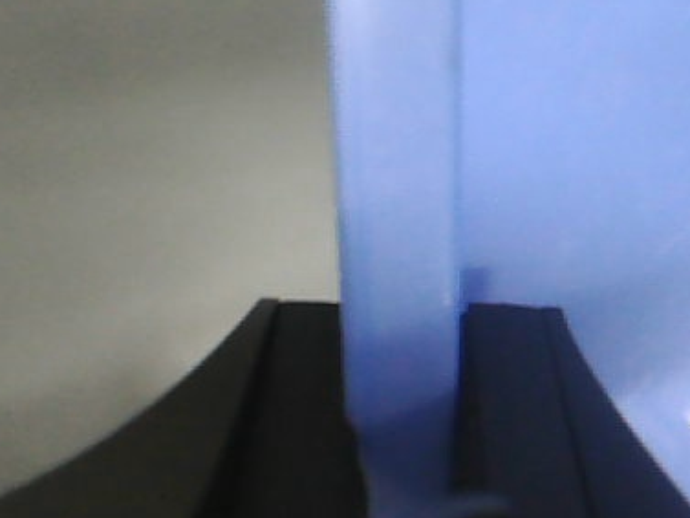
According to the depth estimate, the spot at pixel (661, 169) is 14.4 cm from the camera.
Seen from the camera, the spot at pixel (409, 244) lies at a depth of 9.2 cm.
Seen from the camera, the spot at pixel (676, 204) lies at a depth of 14.6 cm.
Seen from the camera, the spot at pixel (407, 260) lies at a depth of 9.3 cm.
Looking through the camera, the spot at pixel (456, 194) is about 9.2 cm away.
